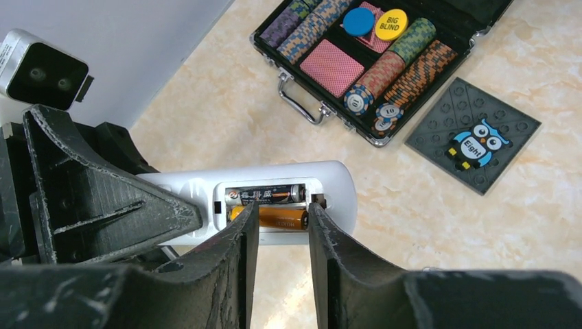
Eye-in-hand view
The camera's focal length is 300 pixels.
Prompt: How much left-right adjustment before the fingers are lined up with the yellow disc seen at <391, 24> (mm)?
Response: 161 mm to the right

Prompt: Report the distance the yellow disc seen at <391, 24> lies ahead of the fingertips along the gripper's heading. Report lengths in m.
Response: 0.384 m

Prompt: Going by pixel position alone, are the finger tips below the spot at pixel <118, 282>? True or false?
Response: False

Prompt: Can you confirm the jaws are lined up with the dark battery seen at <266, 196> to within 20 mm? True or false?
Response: True

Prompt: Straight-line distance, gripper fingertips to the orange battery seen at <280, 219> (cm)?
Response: 0.7 cm

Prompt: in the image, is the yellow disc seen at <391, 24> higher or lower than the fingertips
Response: Higher

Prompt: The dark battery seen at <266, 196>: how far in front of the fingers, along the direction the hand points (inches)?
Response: 0.3 in

